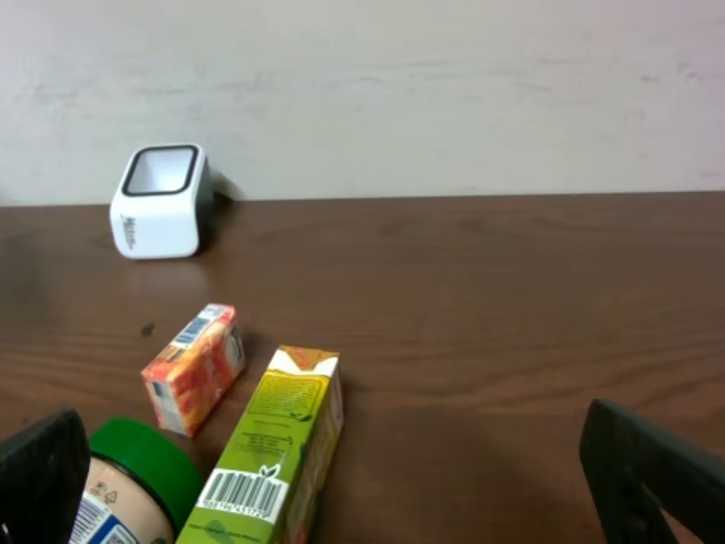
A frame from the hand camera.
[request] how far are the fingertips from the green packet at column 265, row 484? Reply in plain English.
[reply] Distance from the claw tips to the green packet at column 265, row 484 is estimated at 128 millimeters.
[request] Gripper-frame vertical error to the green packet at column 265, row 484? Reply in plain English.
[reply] The up/down offset of the green packet at column 265, row 484 from the tool axis, in the gripper frame, is 98 millimeters down.
